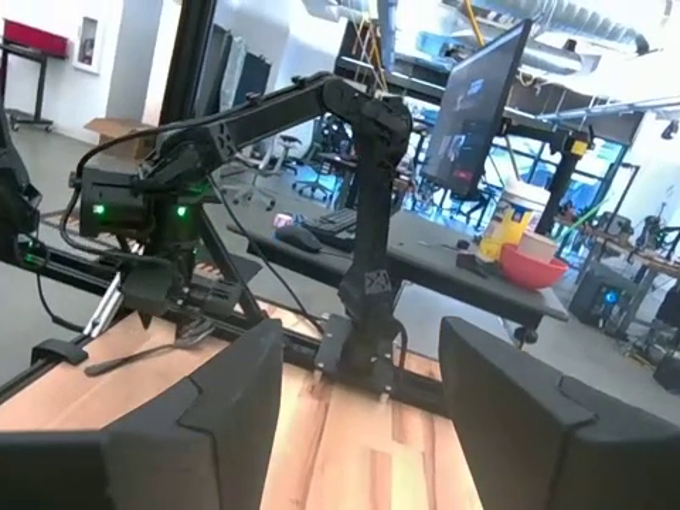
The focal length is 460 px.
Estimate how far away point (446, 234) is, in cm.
134.6
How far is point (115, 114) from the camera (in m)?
5.296
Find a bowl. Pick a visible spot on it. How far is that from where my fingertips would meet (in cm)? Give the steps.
Where the fingertips would meet: pixel (366, 336), depth ≈ 10.9 cm
Bowl: pixel (531, 274), depth ≈ 101.1 cm
Forward = object depth − fingertip depth = 101.1 − 10.9 = 90.2 cm
Right of the fingertips ≈ 45.3 cm
Down from the fingertips ≈ 1.7 cm
Distance = √(forward² + right² + down²) = √(90.2² + 45.3² + 1.7²) = 101.0 cm
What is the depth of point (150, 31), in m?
5.234
